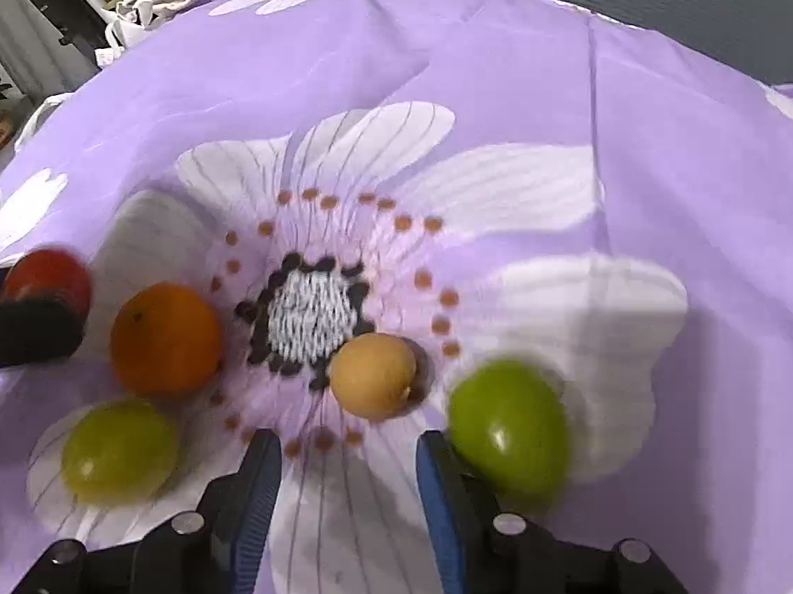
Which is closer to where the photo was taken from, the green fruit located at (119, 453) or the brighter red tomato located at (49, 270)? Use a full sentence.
Weighing the green fruit located at (119, 453) against the brighter red tomato located at (49, 270) for camera distance, the nearer is the brighter red tomato.
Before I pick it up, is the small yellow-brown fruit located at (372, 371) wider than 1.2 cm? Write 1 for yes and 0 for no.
1
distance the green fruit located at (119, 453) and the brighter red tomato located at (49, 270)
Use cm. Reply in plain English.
Straight-line distance, the green fruit located at (119, 453) to the brighter red tomato located at (49, 270): 5.9 cm.
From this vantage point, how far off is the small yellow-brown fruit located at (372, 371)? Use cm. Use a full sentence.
The small yellow-brown fruit located at (372, 371) appears at a camera distance of 12.4 cm.
